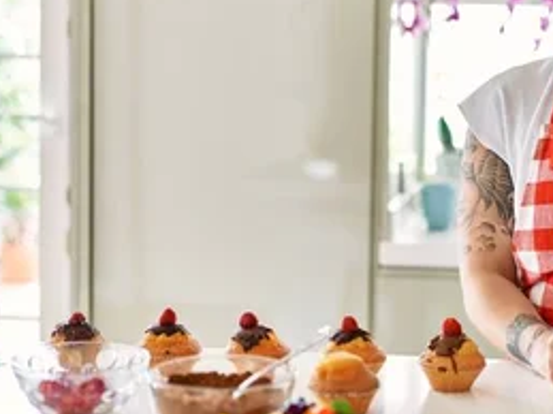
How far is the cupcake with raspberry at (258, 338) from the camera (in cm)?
140.3
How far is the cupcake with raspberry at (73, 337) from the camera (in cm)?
134.2
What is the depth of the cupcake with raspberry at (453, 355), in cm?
138.0
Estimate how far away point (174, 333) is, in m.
1.411
